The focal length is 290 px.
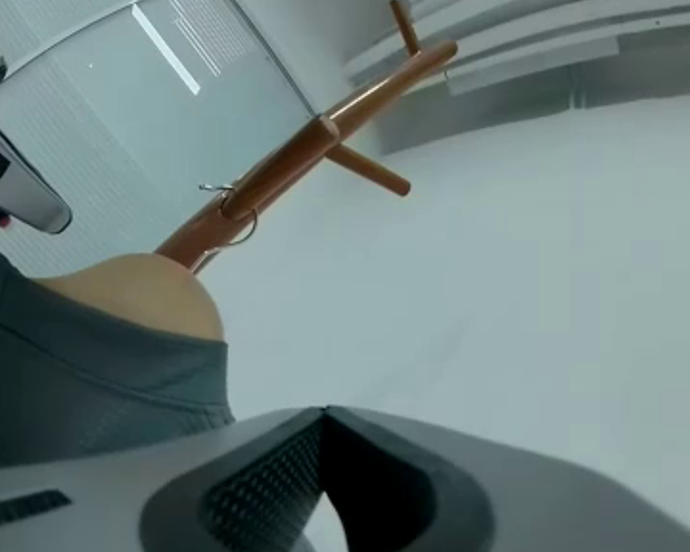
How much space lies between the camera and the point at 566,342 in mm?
419

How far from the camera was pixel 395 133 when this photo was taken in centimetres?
141.8

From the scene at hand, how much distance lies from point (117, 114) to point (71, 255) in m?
0.500

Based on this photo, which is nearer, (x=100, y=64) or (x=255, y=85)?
(x=100, y=64)

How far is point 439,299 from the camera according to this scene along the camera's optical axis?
628 millimetres

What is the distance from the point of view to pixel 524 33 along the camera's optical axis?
76.5 cm

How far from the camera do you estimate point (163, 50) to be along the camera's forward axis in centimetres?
74.1

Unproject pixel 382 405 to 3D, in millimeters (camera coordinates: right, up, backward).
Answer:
(69, -234, -501)

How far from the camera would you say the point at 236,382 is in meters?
0.696

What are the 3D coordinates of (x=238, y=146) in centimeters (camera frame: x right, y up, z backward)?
(-39.4, 48.5, -98.1)

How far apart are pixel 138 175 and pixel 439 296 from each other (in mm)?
997

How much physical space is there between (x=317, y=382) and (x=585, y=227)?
70.6 cm

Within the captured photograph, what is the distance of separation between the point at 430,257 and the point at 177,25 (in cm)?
117.6

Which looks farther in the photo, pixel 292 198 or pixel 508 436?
pixel 292 198

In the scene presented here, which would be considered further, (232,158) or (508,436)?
(232,158)

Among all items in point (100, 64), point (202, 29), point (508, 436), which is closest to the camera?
point (508, 436)

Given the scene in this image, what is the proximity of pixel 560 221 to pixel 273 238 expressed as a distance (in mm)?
908

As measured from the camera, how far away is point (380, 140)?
1.386m

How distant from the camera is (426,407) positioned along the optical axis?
46.3 centimetres

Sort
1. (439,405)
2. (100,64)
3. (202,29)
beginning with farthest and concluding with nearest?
1. (202,29)
2. (100,64)
3. (439,405)

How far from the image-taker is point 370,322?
2.179 feet

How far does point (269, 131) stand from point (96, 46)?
0.703 m

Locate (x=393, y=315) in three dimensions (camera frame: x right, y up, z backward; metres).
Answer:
(0.111, -0.089, -0.652)
